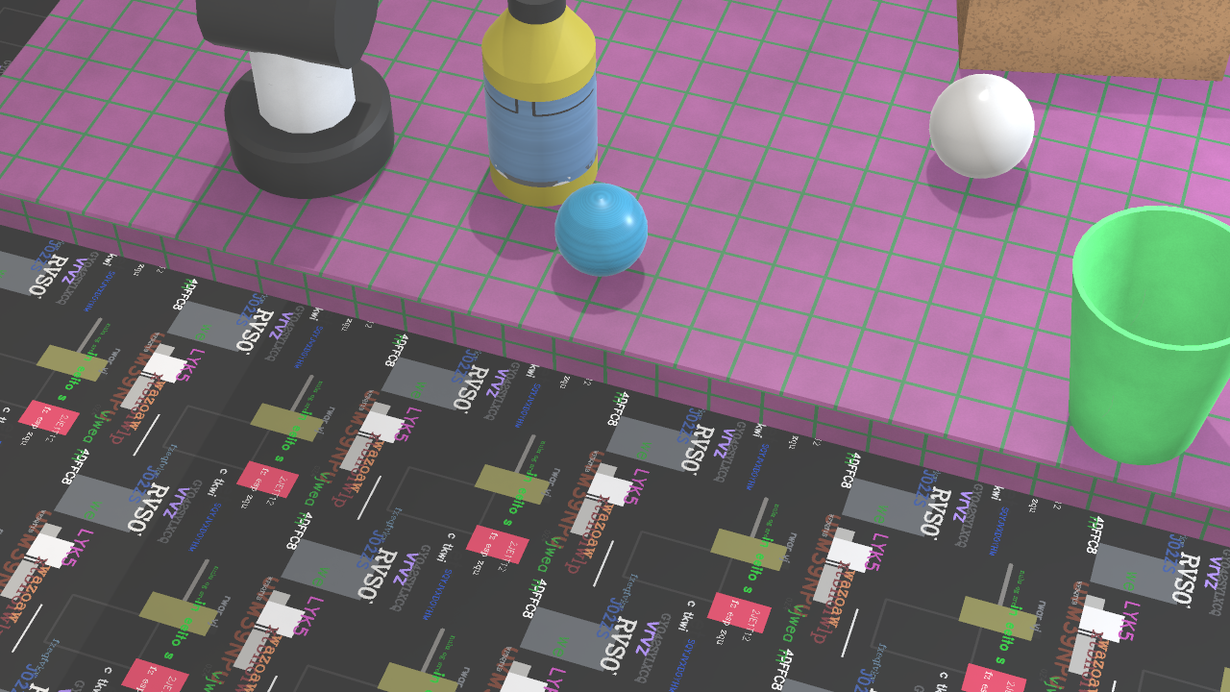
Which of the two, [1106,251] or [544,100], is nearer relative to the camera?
[1106,251]

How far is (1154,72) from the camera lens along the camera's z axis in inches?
48.85

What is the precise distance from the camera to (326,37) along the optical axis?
1.097m

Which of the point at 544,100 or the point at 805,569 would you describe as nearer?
the point at 544,100

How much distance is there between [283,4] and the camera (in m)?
1.094

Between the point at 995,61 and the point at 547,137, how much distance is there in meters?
0.280

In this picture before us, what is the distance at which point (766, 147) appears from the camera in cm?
121.0

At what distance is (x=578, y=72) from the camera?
1.117 metres

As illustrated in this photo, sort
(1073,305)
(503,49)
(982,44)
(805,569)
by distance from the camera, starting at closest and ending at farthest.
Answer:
(1073,305), (503,49), (982,44), (805,569)

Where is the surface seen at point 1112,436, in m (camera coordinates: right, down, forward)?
(0.242, 0.044, 1.049)

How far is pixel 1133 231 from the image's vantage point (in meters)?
1.040

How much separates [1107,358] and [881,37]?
1.090 feet

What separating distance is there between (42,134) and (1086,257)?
58.6 cm

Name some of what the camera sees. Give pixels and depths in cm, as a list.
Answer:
- ball (601, 230): 111.0 cm

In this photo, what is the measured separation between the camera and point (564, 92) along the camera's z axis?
112.1 centimetres

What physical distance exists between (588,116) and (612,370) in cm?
13.8

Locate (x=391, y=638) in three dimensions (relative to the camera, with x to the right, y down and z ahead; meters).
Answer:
(-0.181, 0.237, 1.746)

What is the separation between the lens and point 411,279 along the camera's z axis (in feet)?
3.760
